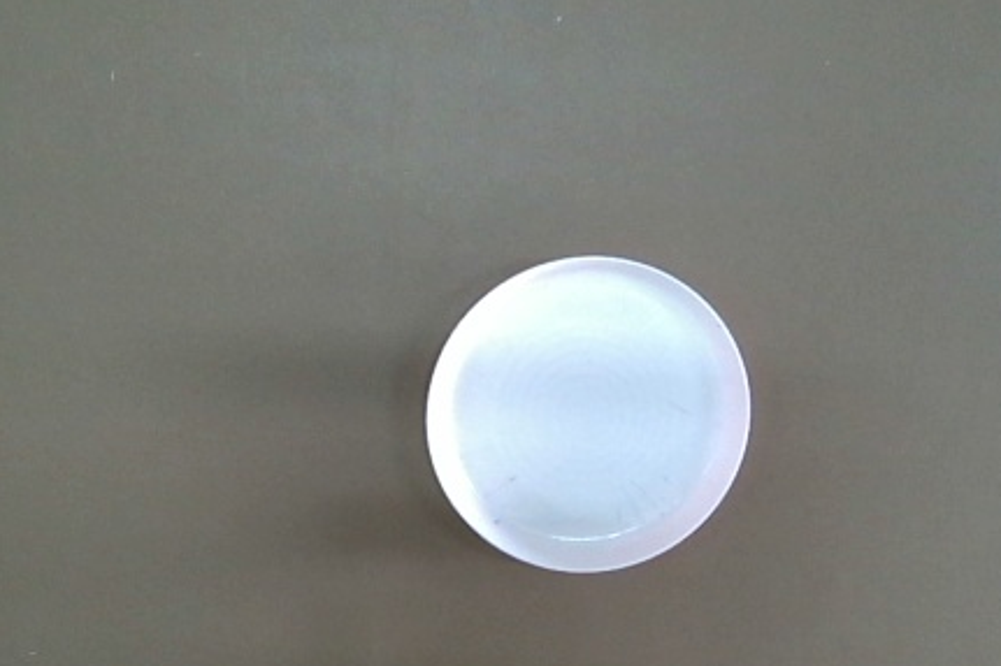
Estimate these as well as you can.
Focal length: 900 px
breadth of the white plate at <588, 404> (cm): 19
